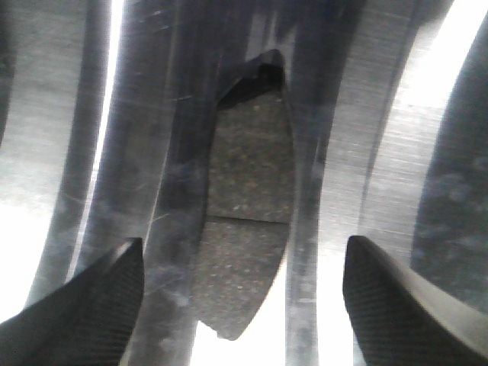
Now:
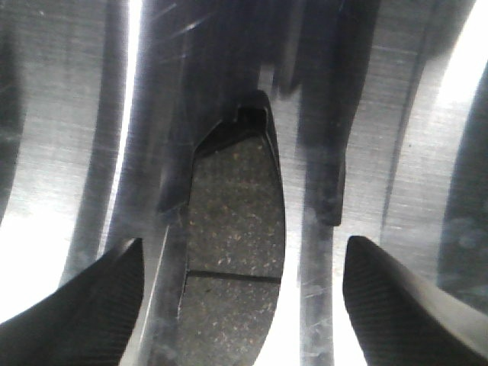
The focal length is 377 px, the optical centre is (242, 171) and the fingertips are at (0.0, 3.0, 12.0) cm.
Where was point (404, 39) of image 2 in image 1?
[398, 5]
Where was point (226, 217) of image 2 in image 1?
[245, 166]
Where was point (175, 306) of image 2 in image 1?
[189, 254]
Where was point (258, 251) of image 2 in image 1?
[272, 198]
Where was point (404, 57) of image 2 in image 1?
[398, 22]
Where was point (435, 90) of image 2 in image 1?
[424, 54]
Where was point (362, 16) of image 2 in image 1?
out of view
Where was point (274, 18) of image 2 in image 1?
out of view
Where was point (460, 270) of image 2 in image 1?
[449, 221]
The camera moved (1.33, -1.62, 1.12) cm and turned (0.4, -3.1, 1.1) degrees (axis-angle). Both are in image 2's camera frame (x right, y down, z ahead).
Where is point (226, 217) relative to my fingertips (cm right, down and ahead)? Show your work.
Same point in image 1: (245, 166)
Lens distortion: small
Without the rotation = (245, 166) rotated by (-0.4, 3.1, -1.1) degrees = (265, 168)
Disparity in y = 168 - 217 = -49 px
Pixels from centre = 168 - 171 = -3 px
Depth = (focal length × move down - pixels from centre × move ahead) / disparity = (377 × (-1.62) - (-3) × 1.12) / (-49) = (-610.74 - (-3.36)) / (-49) = -607.38 / (-49) = 12.4 cm
Right of the camera = (x - centre x) × depth / focal length = (226 - 242) × 12.4 / 377 = -0.5 cm
Down from the camera = (y - centre y) × depth / focal length = (217 - 171) × 12.4 / 377 = 1.5 cm
From the fingertips = (right, down, depth) - fingertips = (-0.5, 1.5, 12.4) - (0.0, 3.0, 12.0) = (-0.5, -1.5, 0.4) cm
Is that point where the fingertips would close? maybe
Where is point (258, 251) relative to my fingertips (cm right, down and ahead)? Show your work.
Same point in image 1: (272, 198)
Lens distortion: small
Without the rotation = (272, 198) rotated by (-0.4, 3.1, -1.1) degrees = (293, 200)
Disparity in y = 200 - 251 = -51 px
Pixels from centre = 200 - 171 = 29 px
Depth = (focal length × move down - pixels from centre × move ahead) / disparity = (377 × (-1.62) - 29 × 1.12) / (-51) = (-610.74 - 32.48) / (-51) = -643.22 / (-51) = 12.6 cm
Right of the camera = (x - centre x) × depth / focal length = (258 - 242) × 12.6 / 377 = 0.5 cm
Down from the camera = (y - centre y) × depth / focal length = (251 - 171) × 12.6 / 377 = 2.7 cm
From the fingertips = (right, down, depth) - fingertips = (0.5, 2.7, 12.6) - (0.0, 3.0, 12.0) = (0.5, -0.3, 0.6) cm
Is that point where the fingertips would close? maybe
